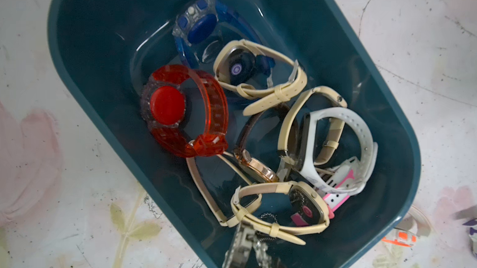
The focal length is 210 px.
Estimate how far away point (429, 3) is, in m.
0.21
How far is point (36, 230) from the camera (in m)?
0.19
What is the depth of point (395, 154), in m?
0.16
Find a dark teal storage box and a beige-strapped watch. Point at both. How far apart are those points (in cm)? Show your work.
Dark teal storage box: pixel (105, 16), depth ≈ 14.7 cm
Beige-strapped watch: pixel (279, 93), depth ≈ 14.7 cm
Gap in the image plane ≈ 13.4 cm
Depth gap = 14.7 - 14.7 = 0.0 cm
Total distance = sqrt(gap in the image plane^2 + depth gap^2) = sqrt(13.4^2 + 0.0^2) = 13.4 cm
